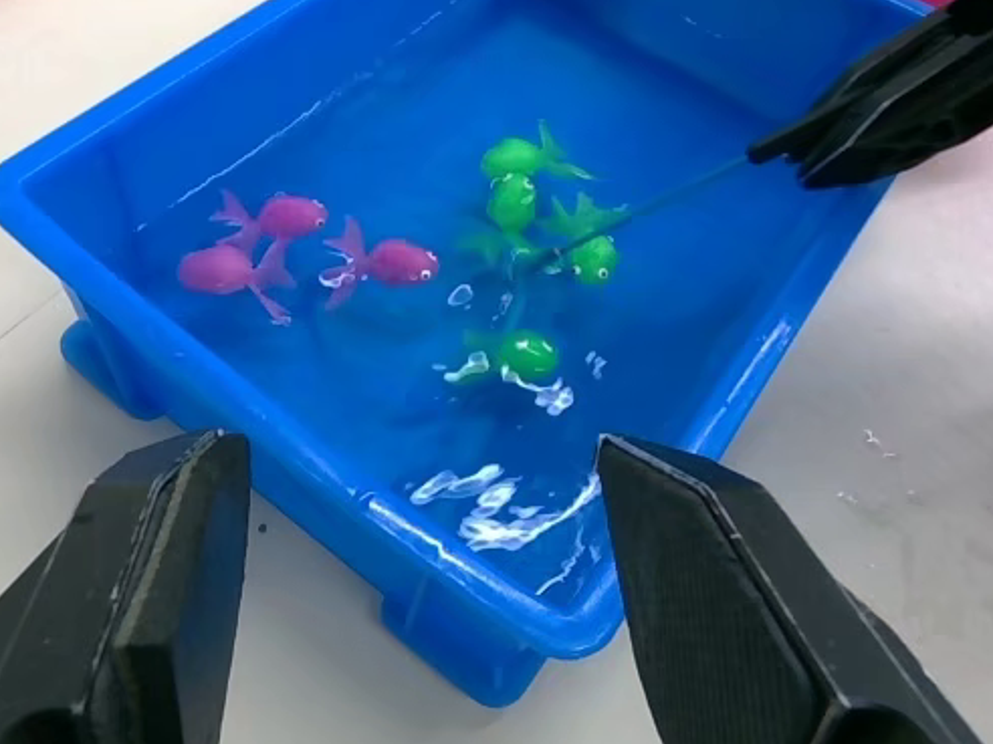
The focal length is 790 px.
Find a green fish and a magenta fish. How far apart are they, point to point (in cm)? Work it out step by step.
Green fish: at (511, 206), depth ≈ 27.9 cm
Magenta fish: at (218, 269), depth ≈ 25.8 cm
Gap across the image ≈ 10.2 cm
Depth gap = 27.9 − 25.8 = 2.1 cm
Straight-line distance = √(gap across the image² + depth gap²) = √(10.2² + 2.1²) = 10.4 cm
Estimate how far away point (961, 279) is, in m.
0.329
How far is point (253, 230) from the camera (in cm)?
26.9
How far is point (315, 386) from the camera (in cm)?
25.5
